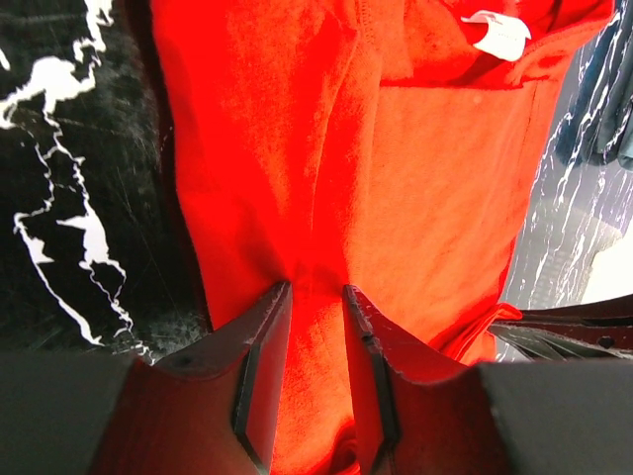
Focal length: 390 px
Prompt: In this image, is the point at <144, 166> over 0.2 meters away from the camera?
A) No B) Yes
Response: A

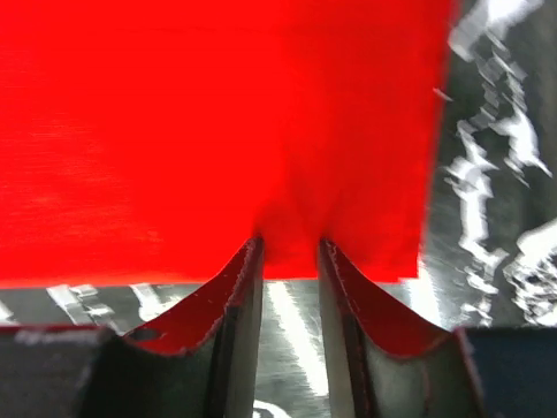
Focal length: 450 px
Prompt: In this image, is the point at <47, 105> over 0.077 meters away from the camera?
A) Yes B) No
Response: A

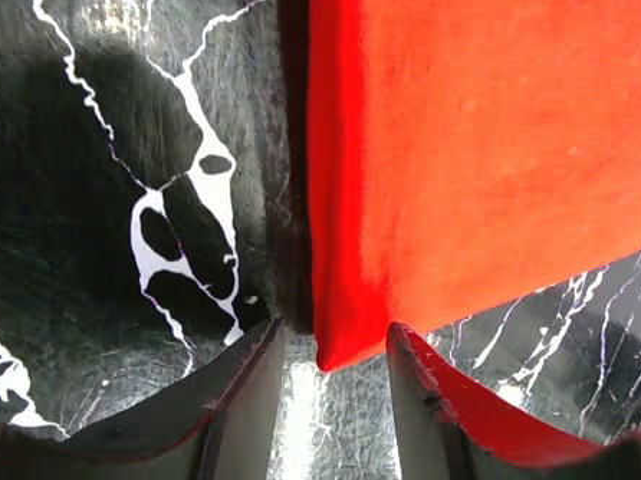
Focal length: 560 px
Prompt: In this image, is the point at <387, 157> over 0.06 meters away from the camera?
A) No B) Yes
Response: B

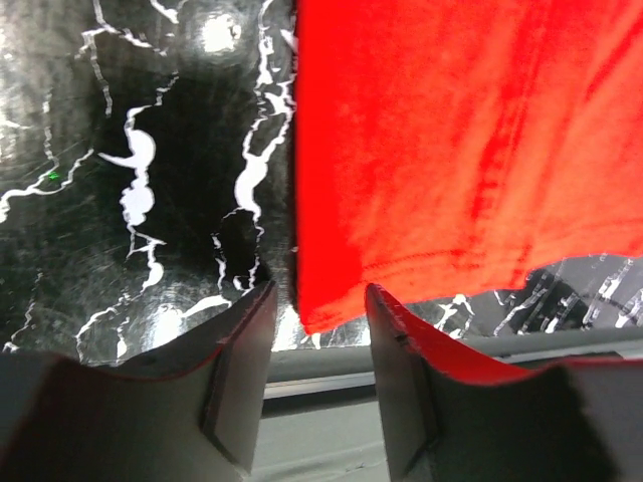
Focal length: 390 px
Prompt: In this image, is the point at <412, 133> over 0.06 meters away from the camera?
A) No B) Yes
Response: B

